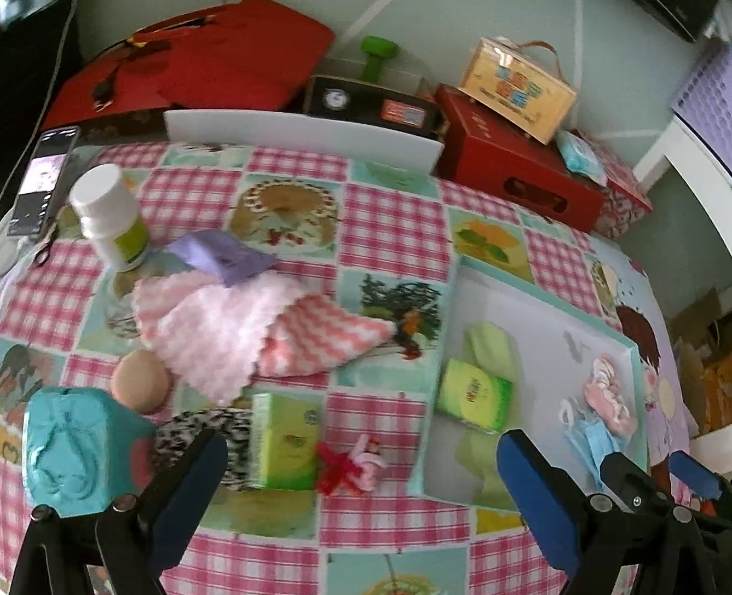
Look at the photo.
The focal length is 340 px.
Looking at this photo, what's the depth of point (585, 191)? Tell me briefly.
Looks like 51.8 centimeters.

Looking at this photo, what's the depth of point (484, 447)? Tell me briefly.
Looks like 25.3 centimeters.

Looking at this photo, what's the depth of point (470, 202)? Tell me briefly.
Looks like 42.5 centimeters.

